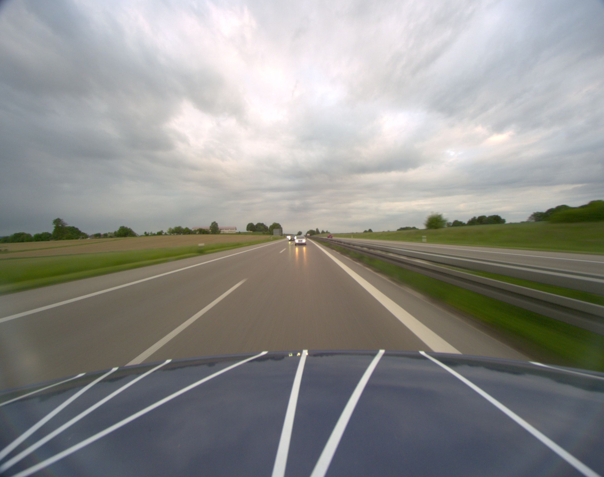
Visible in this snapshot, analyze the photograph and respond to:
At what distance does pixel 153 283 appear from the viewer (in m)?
8.64

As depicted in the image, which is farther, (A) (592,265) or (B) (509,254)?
(B) (509,254)

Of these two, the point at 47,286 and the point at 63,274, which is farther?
the point at 63,274

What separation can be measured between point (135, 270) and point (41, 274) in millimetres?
3262

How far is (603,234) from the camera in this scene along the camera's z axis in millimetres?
18589

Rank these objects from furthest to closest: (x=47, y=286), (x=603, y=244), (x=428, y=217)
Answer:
(x=428, y=217) → (x=603, y=244) → (x=47, y=286)

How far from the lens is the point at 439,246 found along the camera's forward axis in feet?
83.9

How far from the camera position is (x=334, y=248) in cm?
2326

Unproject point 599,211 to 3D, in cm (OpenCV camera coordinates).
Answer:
(3103, -284, 2317)

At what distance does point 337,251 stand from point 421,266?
970 cm

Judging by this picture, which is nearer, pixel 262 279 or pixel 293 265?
pixel 262 279

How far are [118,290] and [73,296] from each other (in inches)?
41.4

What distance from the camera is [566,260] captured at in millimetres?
12605

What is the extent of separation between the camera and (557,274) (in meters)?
9.24

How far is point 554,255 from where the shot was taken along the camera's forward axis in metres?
14.8

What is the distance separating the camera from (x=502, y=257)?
14681 millimetres

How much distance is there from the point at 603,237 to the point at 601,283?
1757cm

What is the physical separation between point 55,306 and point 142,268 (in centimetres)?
726

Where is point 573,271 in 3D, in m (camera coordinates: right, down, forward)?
(11.78, 1.43, 9.67)

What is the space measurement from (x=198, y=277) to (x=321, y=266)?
216 inches

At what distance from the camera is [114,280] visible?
9640mm

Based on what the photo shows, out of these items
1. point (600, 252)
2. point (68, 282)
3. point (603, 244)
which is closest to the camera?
point (68, 282)

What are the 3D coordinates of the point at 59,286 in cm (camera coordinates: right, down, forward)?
(-902, 178, 863)
